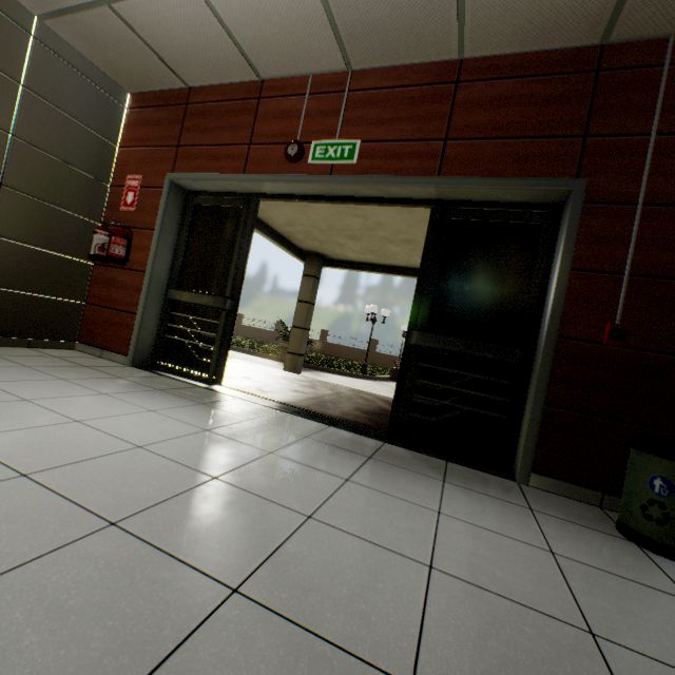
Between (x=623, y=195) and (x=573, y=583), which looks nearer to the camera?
(x=573, y=583)

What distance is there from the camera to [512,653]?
0.93 meters

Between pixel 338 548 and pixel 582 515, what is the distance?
68.8 inches

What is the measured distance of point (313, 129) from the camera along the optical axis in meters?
3.31

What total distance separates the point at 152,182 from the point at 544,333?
441 centimetres

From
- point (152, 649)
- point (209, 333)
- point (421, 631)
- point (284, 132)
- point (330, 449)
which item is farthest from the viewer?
point (209, 333)

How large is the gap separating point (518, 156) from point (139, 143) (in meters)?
4.23

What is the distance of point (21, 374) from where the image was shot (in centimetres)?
265

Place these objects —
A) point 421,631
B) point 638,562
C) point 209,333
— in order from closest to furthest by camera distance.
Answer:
point 421,631 → point 638,562 → point 209,333

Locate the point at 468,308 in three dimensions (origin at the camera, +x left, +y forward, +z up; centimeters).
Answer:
(-114, 293, 25)

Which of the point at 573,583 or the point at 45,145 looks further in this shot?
the point at 45,145

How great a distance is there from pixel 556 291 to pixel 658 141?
3.98ft

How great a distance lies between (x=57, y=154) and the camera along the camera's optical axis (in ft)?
12.1

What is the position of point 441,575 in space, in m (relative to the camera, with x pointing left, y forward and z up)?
(-0.37, 1.20, -0.85)

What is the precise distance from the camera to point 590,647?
101 centimetres

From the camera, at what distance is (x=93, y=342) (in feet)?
13.5

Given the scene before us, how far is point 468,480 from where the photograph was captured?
7.52ft

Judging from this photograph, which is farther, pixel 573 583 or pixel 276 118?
pixel 276 118

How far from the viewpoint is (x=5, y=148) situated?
3301mm

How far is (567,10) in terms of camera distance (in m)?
2.32

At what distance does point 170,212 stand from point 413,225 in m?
4.13

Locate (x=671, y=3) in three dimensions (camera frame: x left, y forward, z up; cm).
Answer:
(-214, 216, 214)

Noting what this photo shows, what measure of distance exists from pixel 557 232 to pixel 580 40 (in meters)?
1.37
